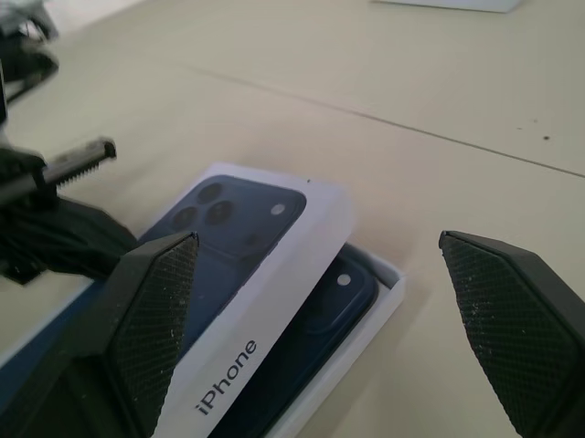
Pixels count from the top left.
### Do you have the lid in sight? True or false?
True

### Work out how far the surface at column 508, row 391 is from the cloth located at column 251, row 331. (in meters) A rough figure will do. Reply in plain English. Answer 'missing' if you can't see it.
missing

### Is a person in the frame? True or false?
False

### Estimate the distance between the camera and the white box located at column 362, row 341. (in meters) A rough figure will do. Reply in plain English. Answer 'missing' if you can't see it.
As far as I can tell, the white box located at column 362, row 341 is 0.16 m from the camera.

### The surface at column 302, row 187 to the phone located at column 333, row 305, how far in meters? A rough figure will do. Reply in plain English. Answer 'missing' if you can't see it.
The distance of the surface at column 302, row 187 from the phone located at column 333, row 305 is about 0.06 m.

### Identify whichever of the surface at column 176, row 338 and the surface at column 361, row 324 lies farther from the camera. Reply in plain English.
Between the surface at column 361, row 324 and the surface at column 176, row 338, the one that lies farther from the camera is the surface at column 361, row 324.

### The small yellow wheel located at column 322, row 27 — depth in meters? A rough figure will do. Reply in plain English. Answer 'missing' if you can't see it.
missing

